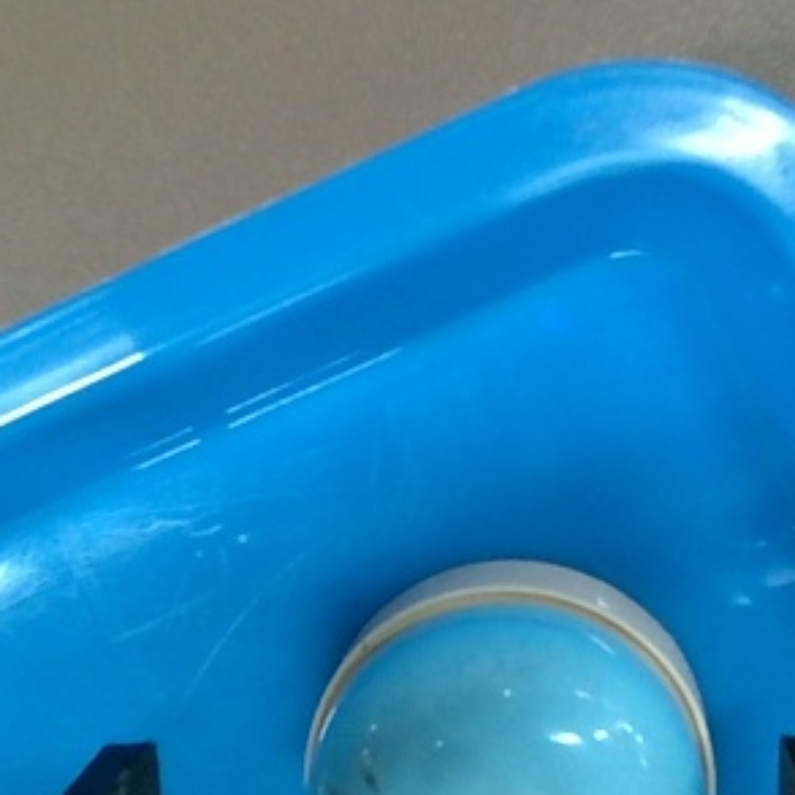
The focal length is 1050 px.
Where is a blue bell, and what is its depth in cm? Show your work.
Location: (511, 766)
Opposite edges: (307, 790), (714, 790)
Span in the image = 714 − 307 = 407 px
Actual span ≈ 5.8 cm
Distance = focal length × actual span ÷ span in the image = 1050 × 5.8 ÷ 407 = 15.0 cm
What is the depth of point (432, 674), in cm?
14.5
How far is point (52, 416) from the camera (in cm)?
14.3
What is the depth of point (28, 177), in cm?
17.2
